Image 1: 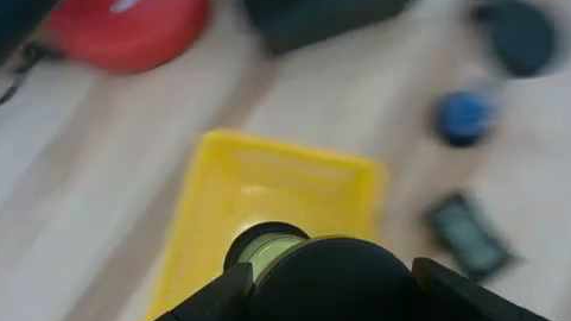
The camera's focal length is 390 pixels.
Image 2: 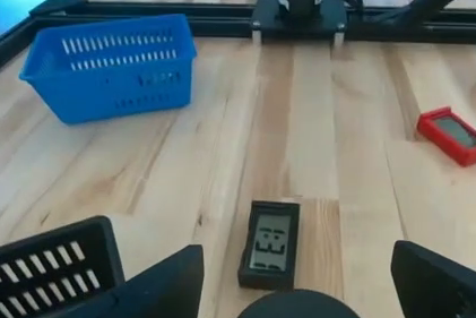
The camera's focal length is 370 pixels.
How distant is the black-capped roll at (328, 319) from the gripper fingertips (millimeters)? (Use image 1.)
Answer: 22
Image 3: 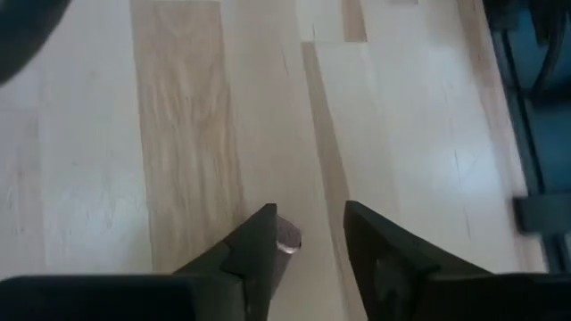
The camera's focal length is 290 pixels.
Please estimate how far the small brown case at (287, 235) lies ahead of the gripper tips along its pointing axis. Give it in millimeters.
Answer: 27
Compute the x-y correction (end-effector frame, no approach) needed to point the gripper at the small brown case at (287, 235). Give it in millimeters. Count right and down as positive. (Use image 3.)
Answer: -10, 28
